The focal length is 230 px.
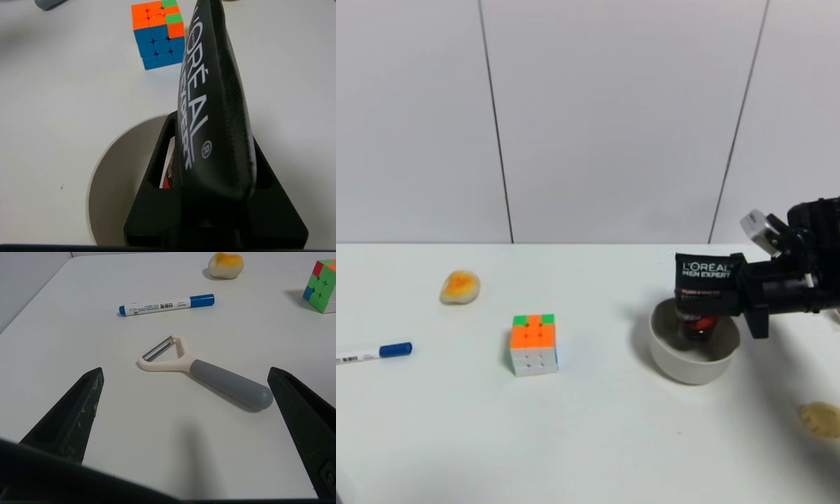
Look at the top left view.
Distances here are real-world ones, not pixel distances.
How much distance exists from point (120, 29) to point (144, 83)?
131 mm

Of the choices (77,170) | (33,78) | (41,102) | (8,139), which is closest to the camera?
(77,170)

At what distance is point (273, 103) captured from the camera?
0.241 m

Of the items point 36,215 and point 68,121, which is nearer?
point 36,215

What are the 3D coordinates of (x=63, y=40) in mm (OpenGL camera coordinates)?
(-156, 128, -352)

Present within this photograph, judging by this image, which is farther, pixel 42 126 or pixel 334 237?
pixel 42 126

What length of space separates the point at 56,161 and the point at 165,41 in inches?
6.86

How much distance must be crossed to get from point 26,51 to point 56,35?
50 millimetres

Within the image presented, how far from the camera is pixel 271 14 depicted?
0.340 m

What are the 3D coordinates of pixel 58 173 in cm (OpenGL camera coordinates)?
(-10.3, -4.5, -22.2)

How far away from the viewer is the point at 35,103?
27.6cm

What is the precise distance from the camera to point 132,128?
16.7 centimetres

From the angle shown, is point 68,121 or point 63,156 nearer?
point 63,156

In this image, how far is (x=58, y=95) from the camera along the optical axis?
28.3 centimetres

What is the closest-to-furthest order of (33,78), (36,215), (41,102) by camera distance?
1. (36,215)
2. (41,102)
3. (33,78)

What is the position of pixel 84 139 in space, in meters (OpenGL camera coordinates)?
(-0.086, -0.014, -0.243)

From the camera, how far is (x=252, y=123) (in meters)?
0.229

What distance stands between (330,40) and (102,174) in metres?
0.325

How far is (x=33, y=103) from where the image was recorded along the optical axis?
0.909 feet

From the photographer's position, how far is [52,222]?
0.640 feet

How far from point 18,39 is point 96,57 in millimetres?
142

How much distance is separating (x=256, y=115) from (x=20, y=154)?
0.244m

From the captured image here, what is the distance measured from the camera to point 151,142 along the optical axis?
184mm
